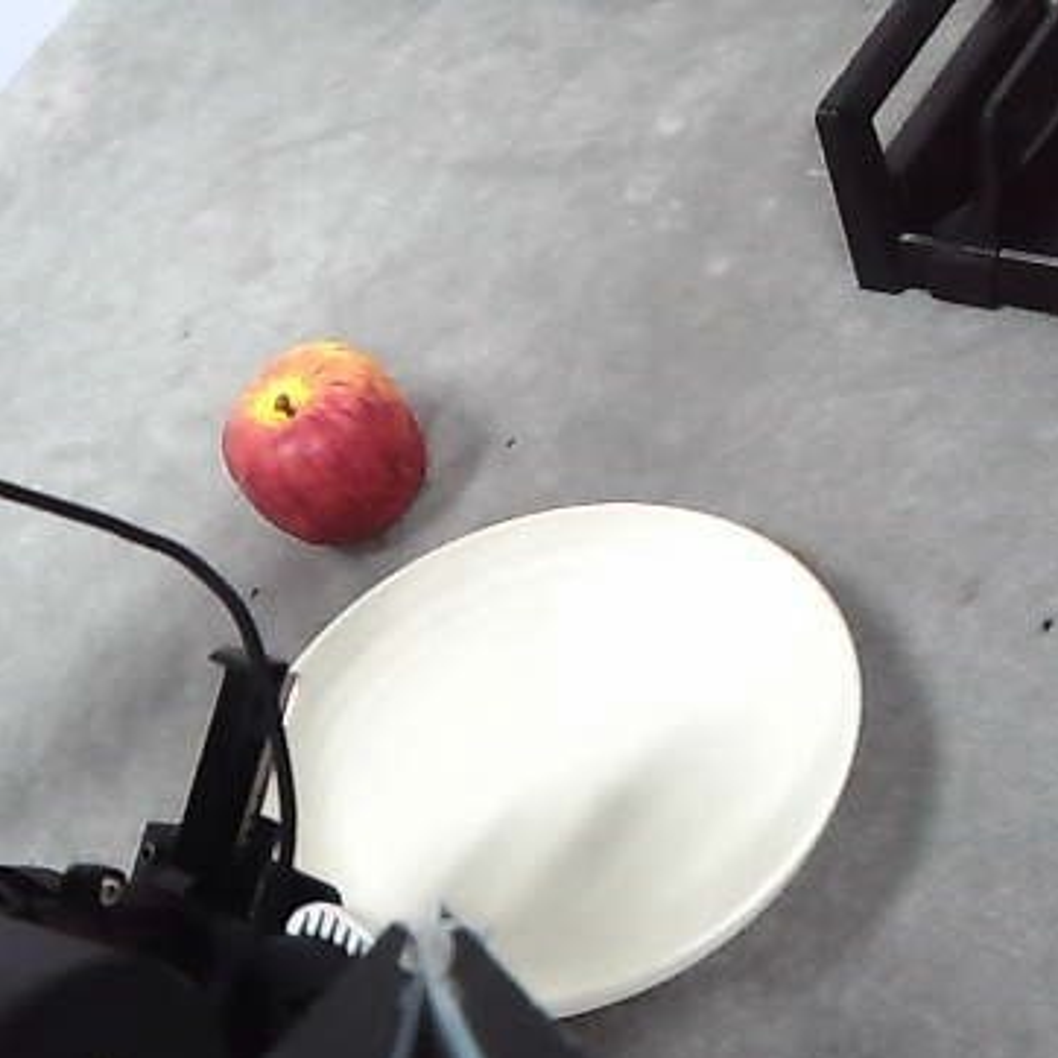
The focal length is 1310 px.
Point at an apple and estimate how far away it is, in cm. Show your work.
Pixel: (325, 445)
Endpoints: (257, 377), (399, 519)
Apparent size = sqrt((399 - 257)^2 + (519 - 377)^2) = 201 px
Actual size: about 7.7 cm
Depth = focal length * actual size / apparent size = 1310 * 7.7 / 201 = 50.2 cm
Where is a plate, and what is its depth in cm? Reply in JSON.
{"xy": [609, 732], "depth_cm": 44.0}
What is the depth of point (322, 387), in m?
0.490
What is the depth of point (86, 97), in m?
0.825
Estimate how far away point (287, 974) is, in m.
0.257
